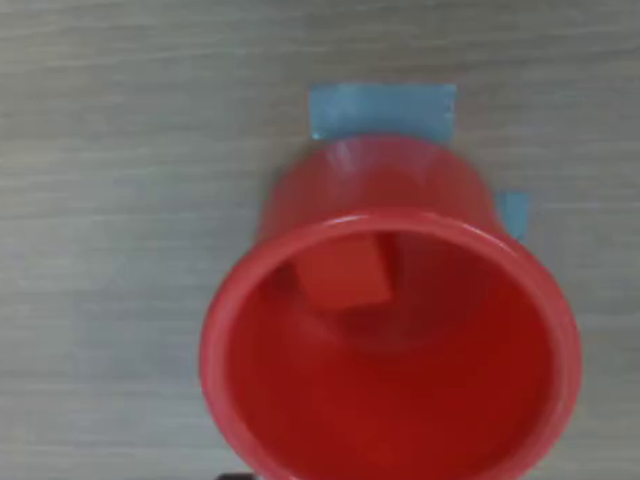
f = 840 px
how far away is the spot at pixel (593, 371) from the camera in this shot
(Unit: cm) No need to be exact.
30
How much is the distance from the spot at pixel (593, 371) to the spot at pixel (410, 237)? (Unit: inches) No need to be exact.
3
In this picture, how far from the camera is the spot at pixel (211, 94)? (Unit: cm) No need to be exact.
26
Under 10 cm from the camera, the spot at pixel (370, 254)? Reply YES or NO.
NO.
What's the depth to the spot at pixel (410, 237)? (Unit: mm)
273
